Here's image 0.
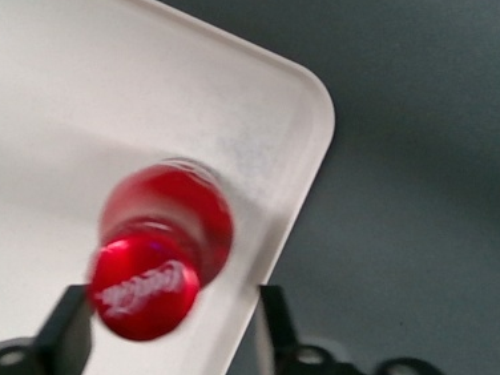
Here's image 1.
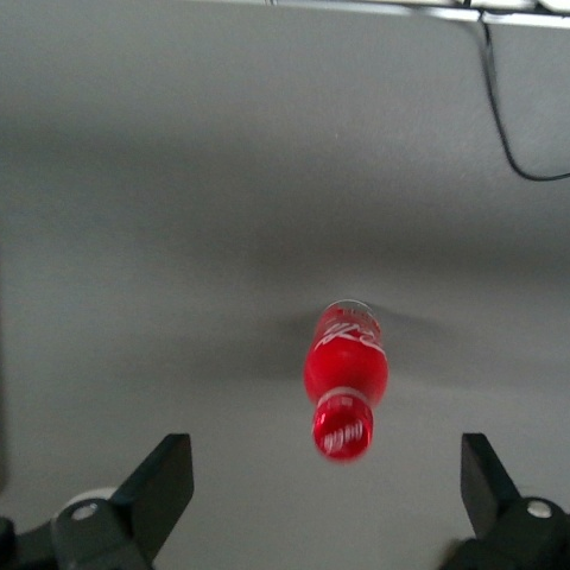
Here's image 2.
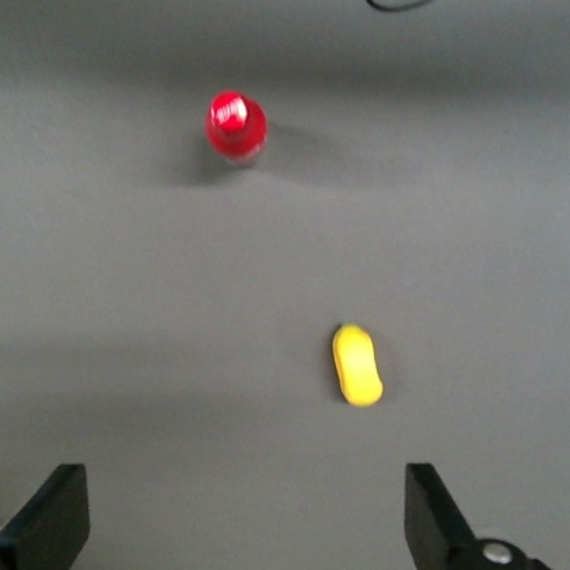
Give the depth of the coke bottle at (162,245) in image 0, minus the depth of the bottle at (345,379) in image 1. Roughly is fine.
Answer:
-0.10 m
